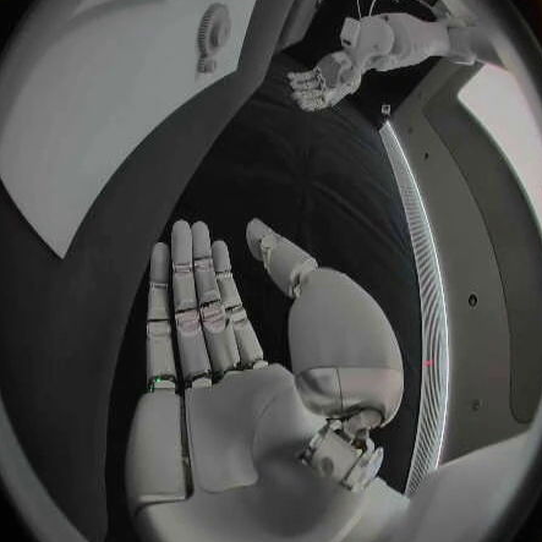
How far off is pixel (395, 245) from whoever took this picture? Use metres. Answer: Around 1.055 metres
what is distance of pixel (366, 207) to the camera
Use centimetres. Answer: Around 103.7 centimetres
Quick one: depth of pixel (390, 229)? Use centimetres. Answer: Around 109.2 centimetres
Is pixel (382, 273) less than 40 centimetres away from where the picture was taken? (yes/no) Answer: No
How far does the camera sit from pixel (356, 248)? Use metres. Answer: Around 0.854 metres
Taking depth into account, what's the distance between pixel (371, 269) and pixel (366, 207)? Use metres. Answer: Around 0.415 metres
